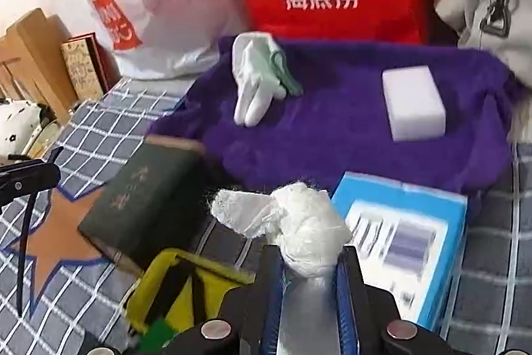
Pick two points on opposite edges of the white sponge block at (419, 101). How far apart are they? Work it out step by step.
True size ≈ 5.3 cm
Edge pixels: (386, 108), (441, 98)
Apparent size = √((441 − 386)² + (108 − 98)²) = 56 px
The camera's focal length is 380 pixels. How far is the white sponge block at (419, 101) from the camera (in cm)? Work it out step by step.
Depth = focal length × true size ÷ apparent size = 380 × 5.3 ÷ 56 = 36.0 cm
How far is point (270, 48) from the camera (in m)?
0.41
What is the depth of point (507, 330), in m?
0.21
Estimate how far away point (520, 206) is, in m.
0.27
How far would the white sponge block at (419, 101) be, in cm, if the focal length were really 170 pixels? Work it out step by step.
Depth = focal length × true size ÷ apparent size = 170 × 5.3 ÷ 56 = 16.1 cm
